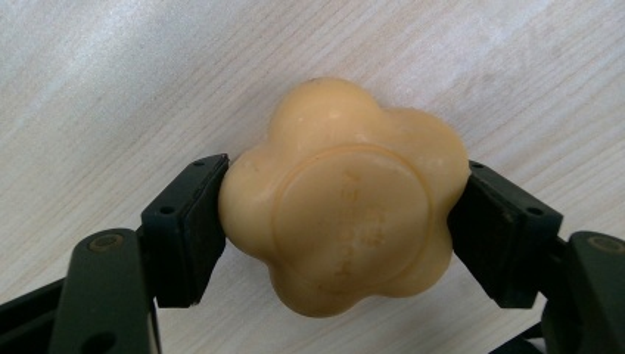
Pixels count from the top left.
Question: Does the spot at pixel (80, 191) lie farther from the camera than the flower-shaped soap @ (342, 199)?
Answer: Yep.

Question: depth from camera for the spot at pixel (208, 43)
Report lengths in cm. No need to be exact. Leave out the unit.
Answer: 10

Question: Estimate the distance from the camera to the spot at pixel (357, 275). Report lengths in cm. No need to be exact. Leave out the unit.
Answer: 8

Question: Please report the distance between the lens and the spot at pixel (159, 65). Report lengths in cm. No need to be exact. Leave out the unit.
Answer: 10

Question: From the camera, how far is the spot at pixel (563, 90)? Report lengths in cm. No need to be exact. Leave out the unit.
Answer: 10

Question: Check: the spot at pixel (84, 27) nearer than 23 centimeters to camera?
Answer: Yep.

